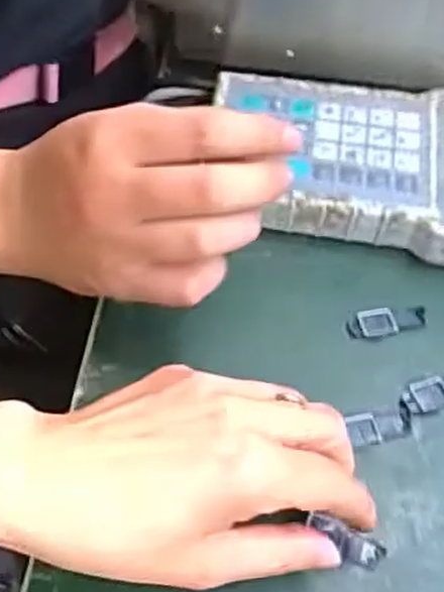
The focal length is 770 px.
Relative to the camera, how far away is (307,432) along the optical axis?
296mm

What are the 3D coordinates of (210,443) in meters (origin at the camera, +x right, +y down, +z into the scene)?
(-0.005, 0.051, 0.269)

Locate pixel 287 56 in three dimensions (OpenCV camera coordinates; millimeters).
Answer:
(38, -145, 469)

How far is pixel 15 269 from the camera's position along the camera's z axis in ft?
1.316

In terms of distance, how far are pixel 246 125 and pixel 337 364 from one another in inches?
5.11

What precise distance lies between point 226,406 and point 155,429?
0.088ft

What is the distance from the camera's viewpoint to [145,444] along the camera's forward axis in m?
0.271

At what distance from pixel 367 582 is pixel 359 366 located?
103 mm

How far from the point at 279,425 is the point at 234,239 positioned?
8.7 centimetres

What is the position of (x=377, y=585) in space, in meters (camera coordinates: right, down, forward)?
(0.064, 0.122, 0.333)

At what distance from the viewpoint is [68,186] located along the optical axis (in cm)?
34.1

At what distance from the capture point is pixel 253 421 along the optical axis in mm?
279

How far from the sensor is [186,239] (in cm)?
32.7

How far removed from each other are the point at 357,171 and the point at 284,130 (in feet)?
0.302

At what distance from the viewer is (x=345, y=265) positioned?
42.0cm

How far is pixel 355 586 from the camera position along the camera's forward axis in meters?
0.332

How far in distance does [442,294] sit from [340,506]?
15.9 cm

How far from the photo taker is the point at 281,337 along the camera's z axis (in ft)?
1.290
